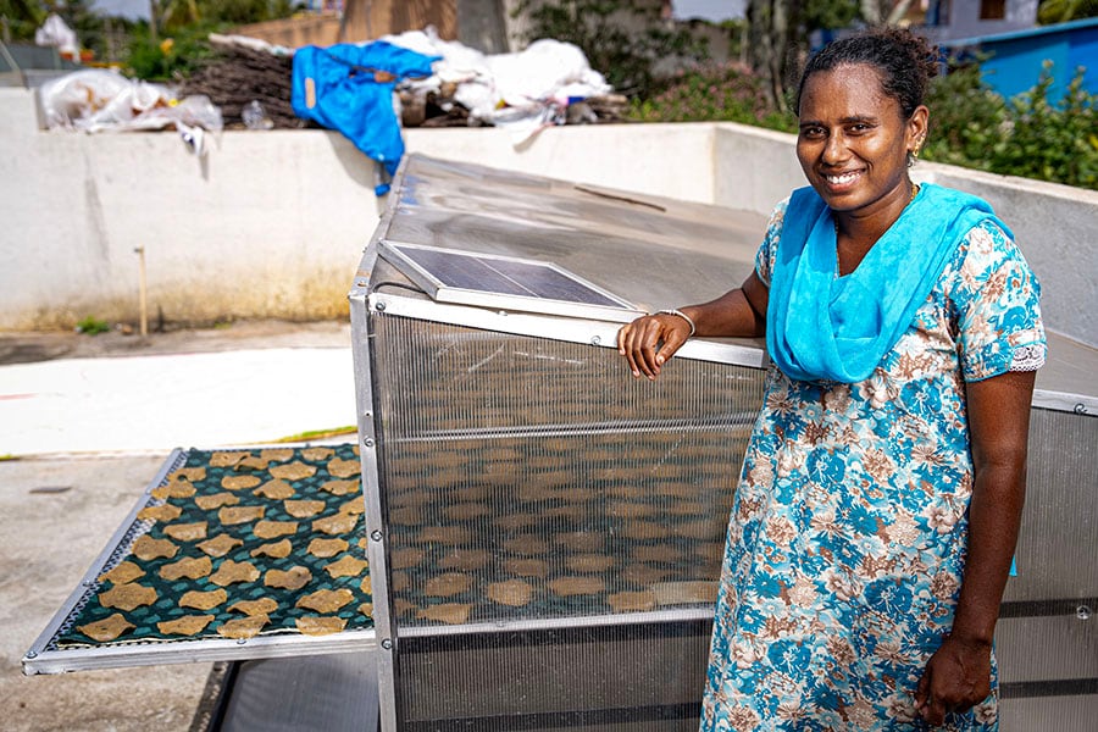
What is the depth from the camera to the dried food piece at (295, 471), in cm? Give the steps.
Edge pixels: (272, 476), (315, 467)
True size parallel to the image plane: about 14.9 cm
Apparent size = sqrt((315 - 272)^2 + (476 - 467)^2) = 44 px
Focal length: about 960 px
Depth = focal length * true size / apparent size = 960 * 14.9 / 44 = 325.1 cm
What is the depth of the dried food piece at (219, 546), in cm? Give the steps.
Edge pixels: (205, 553), (239, 538)
True size parallel to the image plane: about 10.5 cm
Apparent size = sqrt((239 - 205)^2 + (553 - 538)^2) = 37 px
Depth = focal length * true size / apparent size = 960 * 10.5 / 37 = 272.4 cm
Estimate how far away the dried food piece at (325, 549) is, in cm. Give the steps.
Edge pixels: (307, 547), (348, 548)
True size parallel to the image plane: about 11.3 cm
Apparent size = sqrt((348 - 307)^2 + (548 - 547)^2) = 41 px
Depth = focal length * true size / apparent size = 960 * 11.3 / 41 = 264.6 cm
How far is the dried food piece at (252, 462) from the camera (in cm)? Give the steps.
Edge pixels: (240, 461), (268, 466)
True size parallel to the image plane: about 9.6 cm
Apparent size = sqrt((268 - 240)^2 + (466 - 461)^2) = 28 px
Depth = focal length * true size / apparent size = 960 * 9.6 / 28 = 329.1 cm
